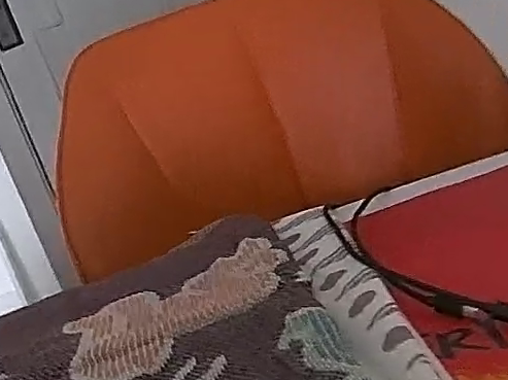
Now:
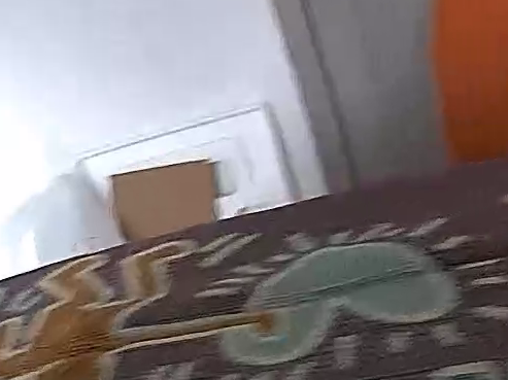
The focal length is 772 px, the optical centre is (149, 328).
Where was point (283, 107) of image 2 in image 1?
[12, 222]
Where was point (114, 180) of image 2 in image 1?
out of view
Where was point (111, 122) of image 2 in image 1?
out of view
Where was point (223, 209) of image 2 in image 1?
out of view
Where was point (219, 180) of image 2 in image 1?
out of view
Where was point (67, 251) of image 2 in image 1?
out of view
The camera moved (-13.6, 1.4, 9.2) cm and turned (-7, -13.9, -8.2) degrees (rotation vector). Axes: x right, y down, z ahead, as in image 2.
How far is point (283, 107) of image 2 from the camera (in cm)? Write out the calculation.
In image 1: (12, 222)
Lens distortion: too large to triangulate
Estimated depth ≈ 163.5 cm
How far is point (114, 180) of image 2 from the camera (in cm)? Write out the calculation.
In image 1: out of view, so can't triangulate
Estimated depth ≈ 175.3 cm
